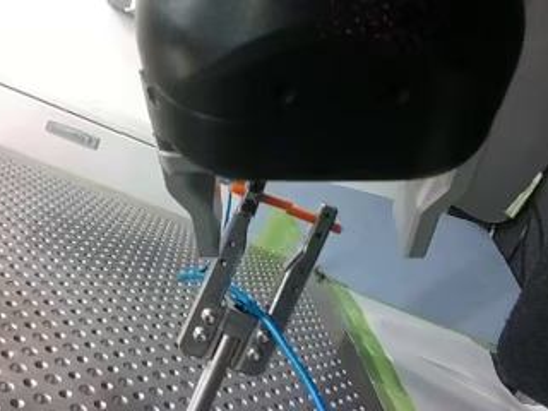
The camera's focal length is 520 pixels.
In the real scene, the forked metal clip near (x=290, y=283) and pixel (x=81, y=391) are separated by 7.6 inches, point to point.
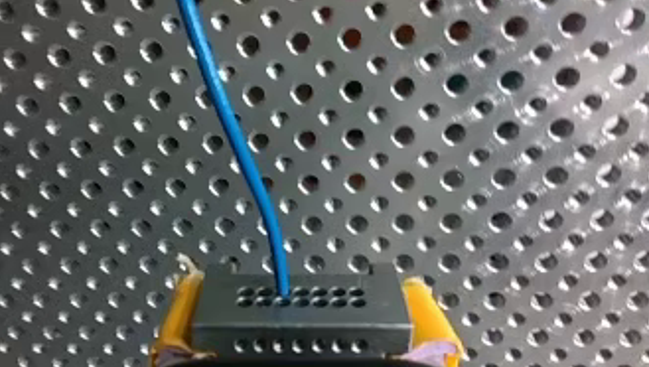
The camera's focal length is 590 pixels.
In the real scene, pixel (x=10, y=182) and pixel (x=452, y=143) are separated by 7.8 inches, point to point.
